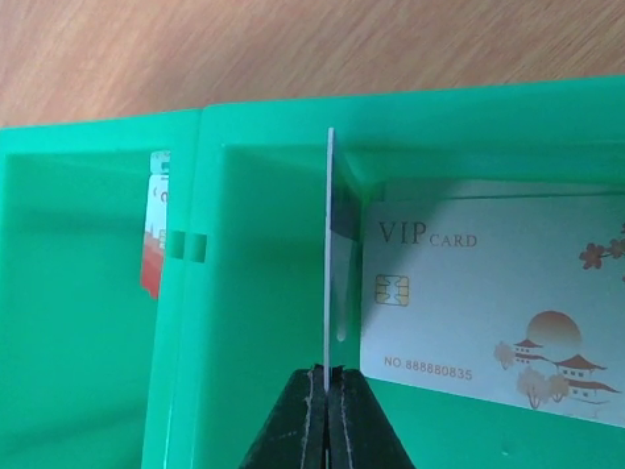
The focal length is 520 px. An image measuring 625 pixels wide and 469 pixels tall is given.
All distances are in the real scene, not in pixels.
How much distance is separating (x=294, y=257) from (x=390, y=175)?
0.120ft

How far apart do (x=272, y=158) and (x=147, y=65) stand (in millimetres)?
179

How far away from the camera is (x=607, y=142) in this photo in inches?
2.96

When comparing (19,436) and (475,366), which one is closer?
(475,366)

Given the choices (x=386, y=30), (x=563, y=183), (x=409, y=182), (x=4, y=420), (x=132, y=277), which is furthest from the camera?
(x=132, y=277)

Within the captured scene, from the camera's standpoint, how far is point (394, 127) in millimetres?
96

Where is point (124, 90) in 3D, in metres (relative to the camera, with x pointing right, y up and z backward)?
(-0.104, 0.080, -0.285)

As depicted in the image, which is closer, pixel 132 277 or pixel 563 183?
pixel 563 183

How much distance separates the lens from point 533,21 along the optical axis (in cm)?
15.3

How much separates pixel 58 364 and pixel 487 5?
214 millimetres

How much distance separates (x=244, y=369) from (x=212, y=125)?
61 millimetres

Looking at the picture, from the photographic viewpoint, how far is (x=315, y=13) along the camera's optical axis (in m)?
0.204

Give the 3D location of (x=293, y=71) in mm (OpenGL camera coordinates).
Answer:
(-8, 67, -211)

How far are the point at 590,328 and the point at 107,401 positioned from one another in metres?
0.202

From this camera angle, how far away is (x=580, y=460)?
14.1cm

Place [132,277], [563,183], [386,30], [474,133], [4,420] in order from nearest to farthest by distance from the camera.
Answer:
[474,133], [563,183], [386,30], [4,420], [132,277]

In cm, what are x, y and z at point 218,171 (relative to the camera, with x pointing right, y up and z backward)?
(-2.2, 1.5, -12.3)

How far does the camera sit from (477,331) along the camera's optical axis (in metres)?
0.140

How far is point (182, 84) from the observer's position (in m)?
0.254

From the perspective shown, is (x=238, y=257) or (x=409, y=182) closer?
(x=238, y=257)

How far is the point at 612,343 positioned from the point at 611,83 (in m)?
0.071

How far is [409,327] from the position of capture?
152 millimetres

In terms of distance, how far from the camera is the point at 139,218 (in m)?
0.241
